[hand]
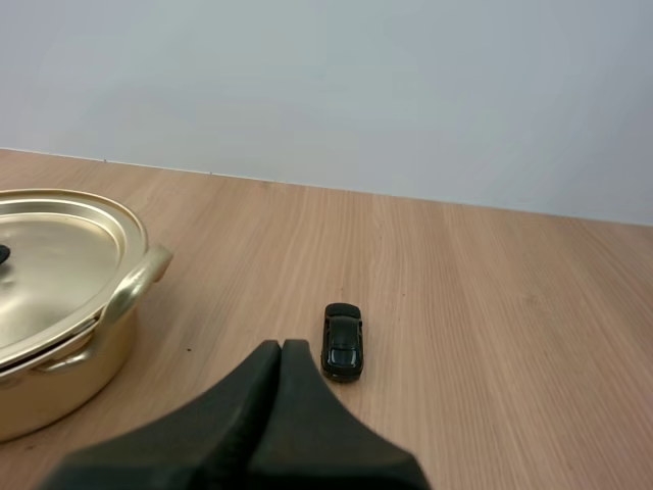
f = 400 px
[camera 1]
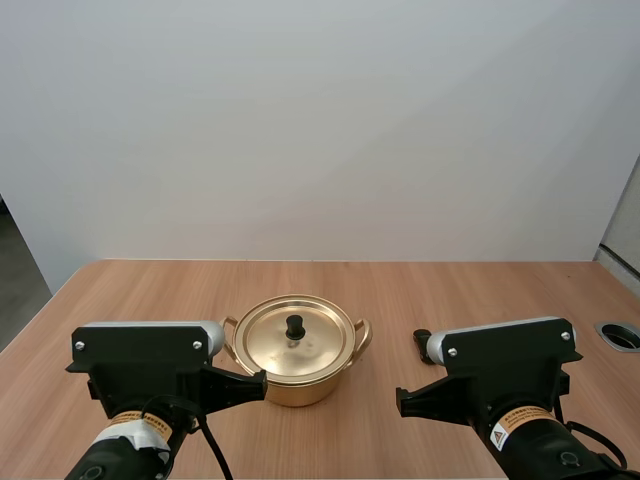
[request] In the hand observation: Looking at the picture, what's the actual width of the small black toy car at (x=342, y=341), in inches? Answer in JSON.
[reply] {"value_in": 1.0}
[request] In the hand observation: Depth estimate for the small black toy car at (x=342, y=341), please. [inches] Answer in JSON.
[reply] {"value_in": 10.2}
